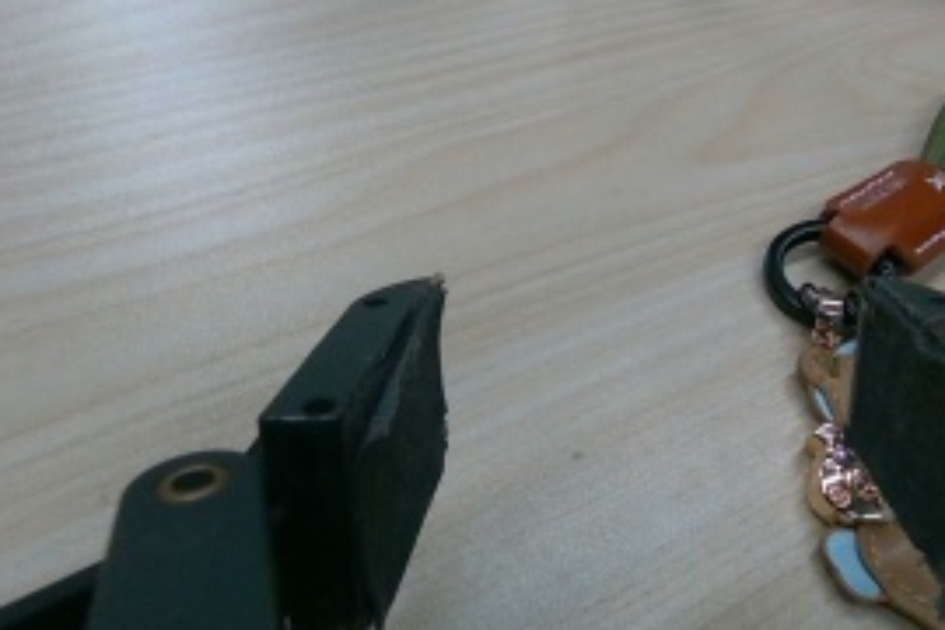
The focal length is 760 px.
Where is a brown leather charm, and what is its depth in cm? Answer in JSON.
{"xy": [901, 215], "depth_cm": 16.8}
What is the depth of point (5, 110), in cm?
17.3
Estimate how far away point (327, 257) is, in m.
0.16
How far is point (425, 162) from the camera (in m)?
0.18
